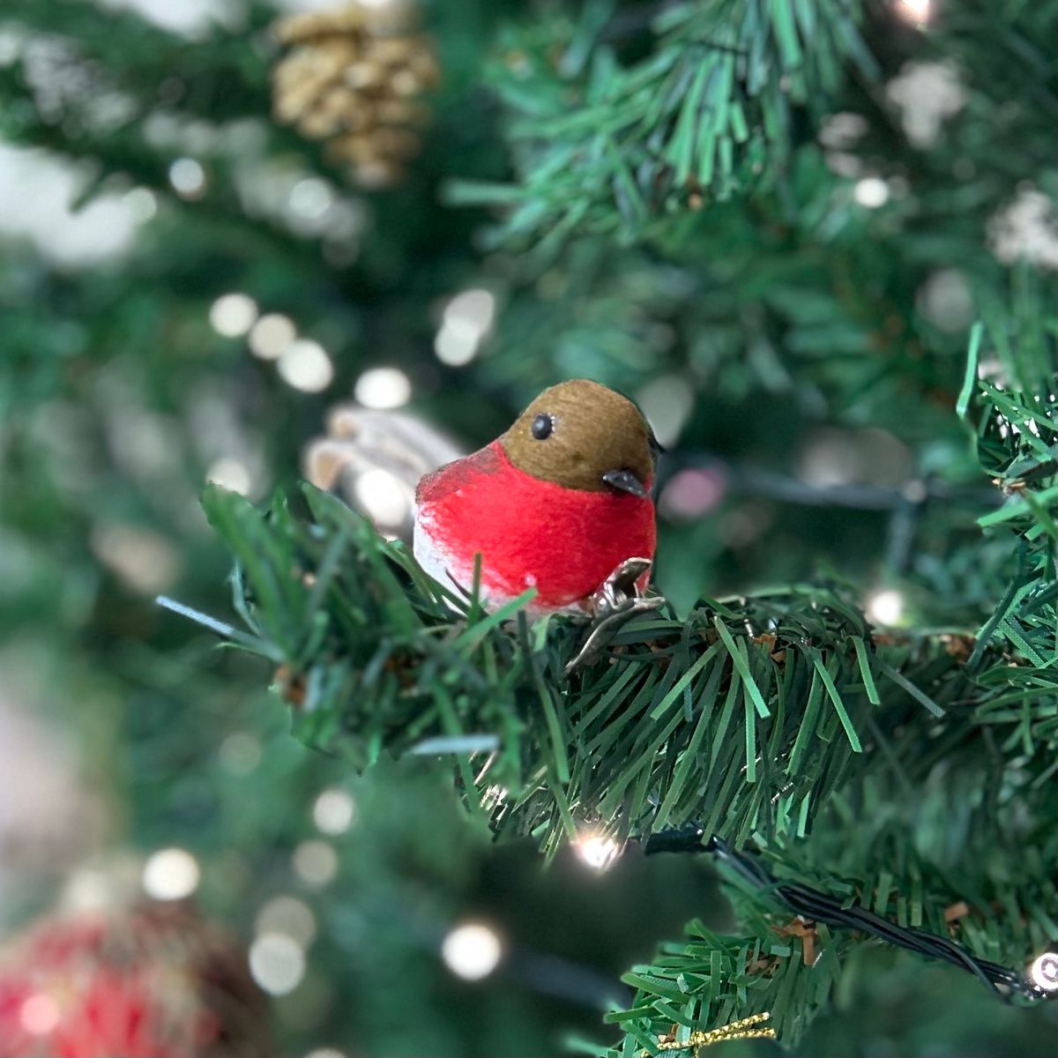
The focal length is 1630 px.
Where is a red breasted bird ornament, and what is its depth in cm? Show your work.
Location: (545, 502)
Edge pixels: (430, 576), (651, 434)
Apparent size = sqrt((651 - 430)**2 + (576 - 434)**2) = 263 px
Physical size ~ 4.6 cm
Depth = focal length * physical size / apparent size = 1630 * 4.6 / 263 = 28.5 cm
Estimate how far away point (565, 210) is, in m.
0.354
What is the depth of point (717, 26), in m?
0.336
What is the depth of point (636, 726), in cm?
26.3
